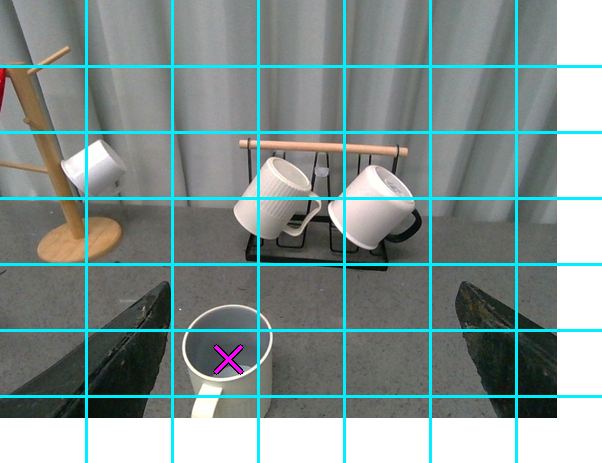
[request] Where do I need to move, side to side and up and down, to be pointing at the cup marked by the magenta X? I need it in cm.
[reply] left by 6.6 centimetres, down by 26.6 centimetres
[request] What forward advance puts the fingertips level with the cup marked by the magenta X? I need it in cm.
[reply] approximately 17.7 centimetres
